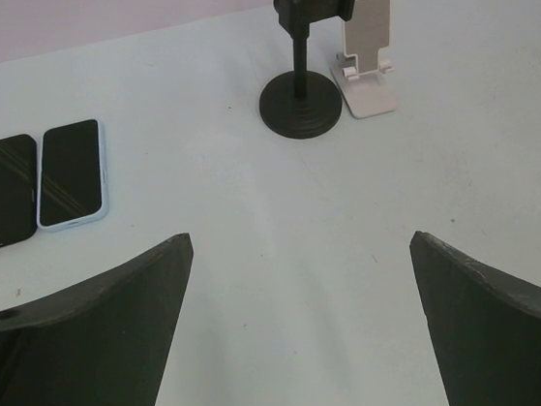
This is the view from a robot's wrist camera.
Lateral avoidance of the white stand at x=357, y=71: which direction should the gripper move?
Left
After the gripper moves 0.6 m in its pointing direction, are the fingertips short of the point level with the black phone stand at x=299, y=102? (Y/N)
N
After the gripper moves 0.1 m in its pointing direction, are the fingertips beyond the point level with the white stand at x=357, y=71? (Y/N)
N
